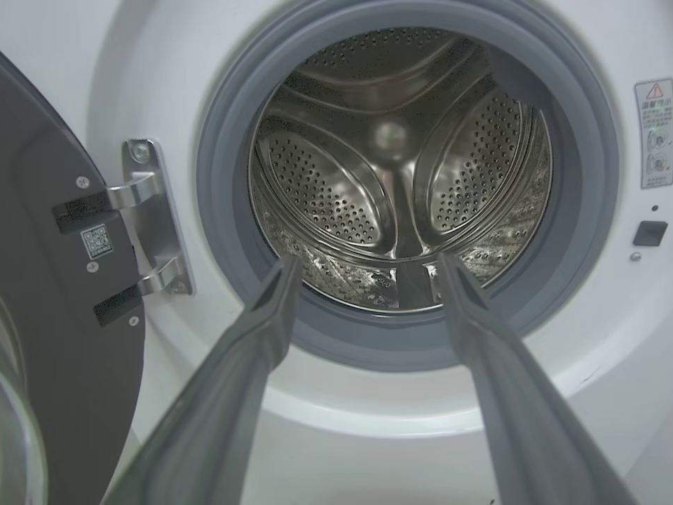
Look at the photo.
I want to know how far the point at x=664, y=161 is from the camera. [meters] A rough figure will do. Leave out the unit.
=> 0.23
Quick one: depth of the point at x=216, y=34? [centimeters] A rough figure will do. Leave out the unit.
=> 24
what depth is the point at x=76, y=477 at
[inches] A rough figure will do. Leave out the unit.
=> 11
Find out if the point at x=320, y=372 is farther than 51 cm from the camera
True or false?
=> false
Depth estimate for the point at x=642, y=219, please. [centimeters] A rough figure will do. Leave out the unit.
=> 25
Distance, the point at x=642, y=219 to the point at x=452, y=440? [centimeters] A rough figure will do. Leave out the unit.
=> 30
